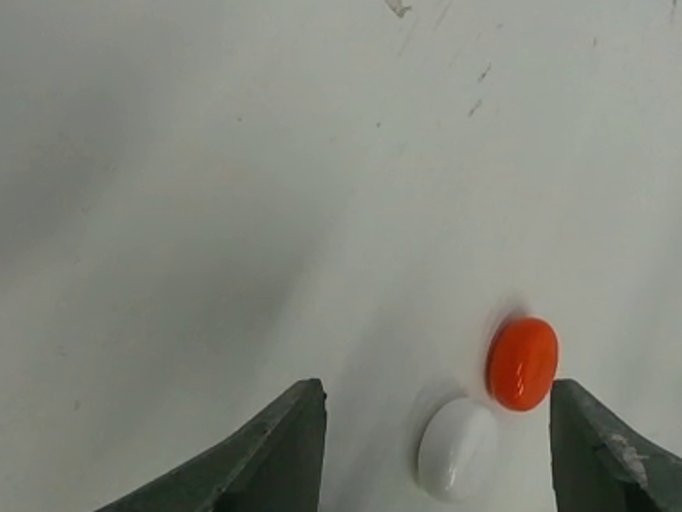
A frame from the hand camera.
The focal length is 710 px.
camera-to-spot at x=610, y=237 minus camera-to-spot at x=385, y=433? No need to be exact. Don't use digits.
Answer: fourteen centimetres
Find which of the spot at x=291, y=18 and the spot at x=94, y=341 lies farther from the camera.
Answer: the spot at x=291, y=18
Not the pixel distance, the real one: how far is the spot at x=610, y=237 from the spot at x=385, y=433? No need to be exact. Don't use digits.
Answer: twenty-three centimetres
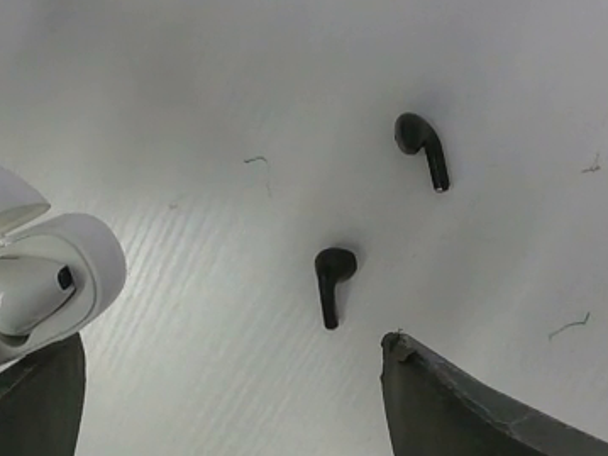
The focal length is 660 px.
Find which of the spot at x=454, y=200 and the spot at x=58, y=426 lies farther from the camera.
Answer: the spot at x=454, y=200
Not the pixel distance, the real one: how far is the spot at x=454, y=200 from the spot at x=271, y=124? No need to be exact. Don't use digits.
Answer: eight centimetres
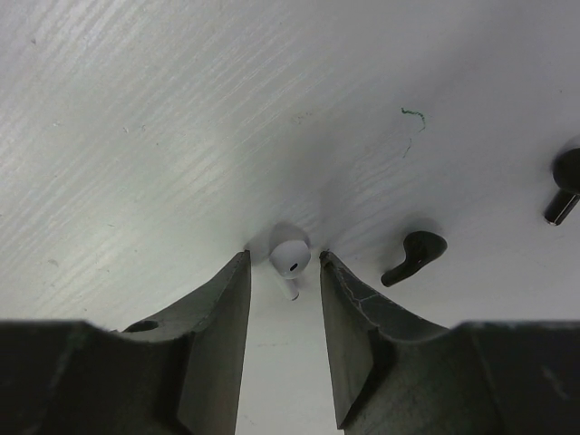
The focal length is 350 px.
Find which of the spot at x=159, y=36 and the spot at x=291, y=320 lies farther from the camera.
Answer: the spot at x=291, y=320
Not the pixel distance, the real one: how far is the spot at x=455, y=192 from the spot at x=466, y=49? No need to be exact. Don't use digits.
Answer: five centimetres
